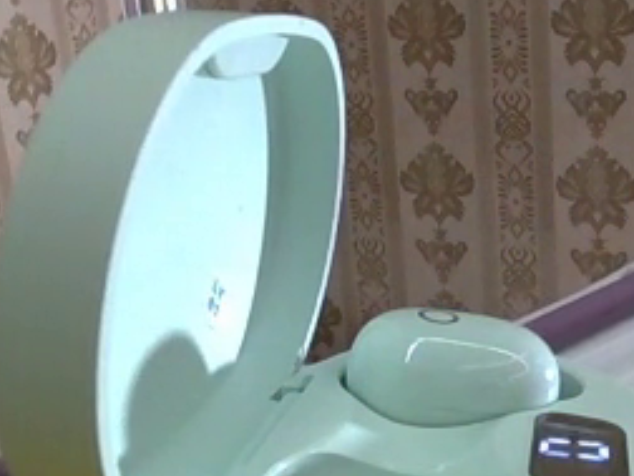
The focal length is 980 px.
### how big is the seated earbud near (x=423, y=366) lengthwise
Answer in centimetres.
Around 2.0cm, longest side.

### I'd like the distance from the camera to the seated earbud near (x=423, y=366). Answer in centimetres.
Somewhere near 9.4cm.

